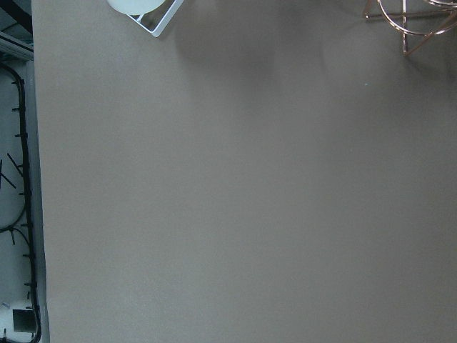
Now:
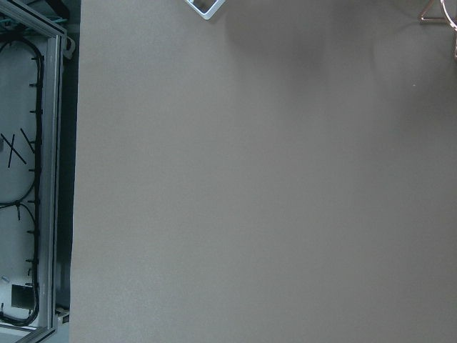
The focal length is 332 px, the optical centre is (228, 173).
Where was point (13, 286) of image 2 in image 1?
[14, 310]
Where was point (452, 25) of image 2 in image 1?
[392, 24]
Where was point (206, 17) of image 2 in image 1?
[155, 35]
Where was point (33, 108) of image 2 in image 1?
[18, 132]
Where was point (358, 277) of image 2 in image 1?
[329, 281]
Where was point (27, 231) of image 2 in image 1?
[23, 255]
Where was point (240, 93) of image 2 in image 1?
[196, 106]
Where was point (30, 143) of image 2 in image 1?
[17, 167]
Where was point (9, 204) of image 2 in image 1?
[2, 229]
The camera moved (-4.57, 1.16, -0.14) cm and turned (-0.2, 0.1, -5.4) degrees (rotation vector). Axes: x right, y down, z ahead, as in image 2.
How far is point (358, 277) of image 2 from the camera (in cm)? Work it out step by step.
Match in image 1: (329, 281)
Lens distortion: small
With the camera's turn undone = (329, 281) rotated by (0.2, -0.1, 5.4) degrees = (318, 289)
Shift in x = 318 - 358 = -40 px
Pixels from centre = 318 - 228 = 90 px
Depth = (focal length · move right - pixels from centre · move ahead) / shift = (332 · (-4.57) - 90 · (-0.14)) / (-40) = (-1517.24 - (-12.6)) / (-40) = -1504.64 / (-40) = 37.6 cm
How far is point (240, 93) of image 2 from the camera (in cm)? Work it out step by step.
Match in image 1: (196, 106)
Lens distortion: small
With the camera's turn undone = (196, 106) rotated by (0.2, -0.1, 5.4) degrees = (202, 102)
Shift in x = 202 - 240 = -38 px
Pixels from centre = 202 - 228 = -26 px
Depth = (focal length · move right - pixels from centre · move ahead) / shift = (332 · (-4.57) - (-26) · (-0.14)) / (-38) = (-1517.24 - 3.64) / (-38) = -1520.88 / (-38) = 40.0 cm
